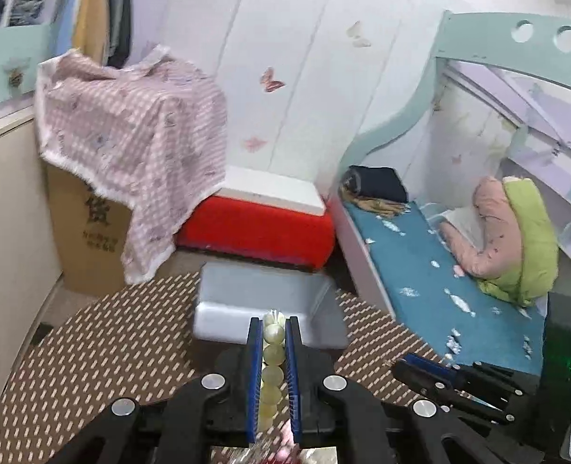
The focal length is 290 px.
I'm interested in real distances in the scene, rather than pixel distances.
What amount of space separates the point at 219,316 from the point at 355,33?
5.046ft

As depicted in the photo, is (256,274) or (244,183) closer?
(256,274)

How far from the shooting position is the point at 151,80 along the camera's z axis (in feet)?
3.237

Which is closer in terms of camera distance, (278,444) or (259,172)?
(278,444)

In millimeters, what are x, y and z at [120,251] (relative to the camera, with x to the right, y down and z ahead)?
(-593, 61, 935)

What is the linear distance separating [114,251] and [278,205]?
77.0cm

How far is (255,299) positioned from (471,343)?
96.0 cm

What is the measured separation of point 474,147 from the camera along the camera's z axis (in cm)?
159.3

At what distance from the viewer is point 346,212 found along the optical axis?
56.78 inches

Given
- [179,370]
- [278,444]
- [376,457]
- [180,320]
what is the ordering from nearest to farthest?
[376,457], [278,444], [179,370], [180,320]

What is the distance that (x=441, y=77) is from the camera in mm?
1348

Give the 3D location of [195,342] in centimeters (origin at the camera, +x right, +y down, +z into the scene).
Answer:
(-7.5, 9.1, 22.4)

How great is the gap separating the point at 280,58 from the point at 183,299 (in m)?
1.358

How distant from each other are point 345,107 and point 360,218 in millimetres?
608

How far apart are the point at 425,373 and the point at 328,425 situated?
0.582 feet

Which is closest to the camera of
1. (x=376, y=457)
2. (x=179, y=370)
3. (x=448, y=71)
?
(x=376, y=457)

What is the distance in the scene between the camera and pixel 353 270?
1254 mm

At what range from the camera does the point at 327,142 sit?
156.7 centimetres

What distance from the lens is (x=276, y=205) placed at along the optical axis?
1390 millimetres

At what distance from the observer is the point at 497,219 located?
1.179m

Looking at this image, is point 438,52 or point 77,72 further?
point 438,52

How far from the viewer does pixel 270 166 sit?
1618 mm

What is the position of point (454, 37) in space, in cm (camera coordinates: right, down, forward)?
(87.5, -102.4, 107.8)
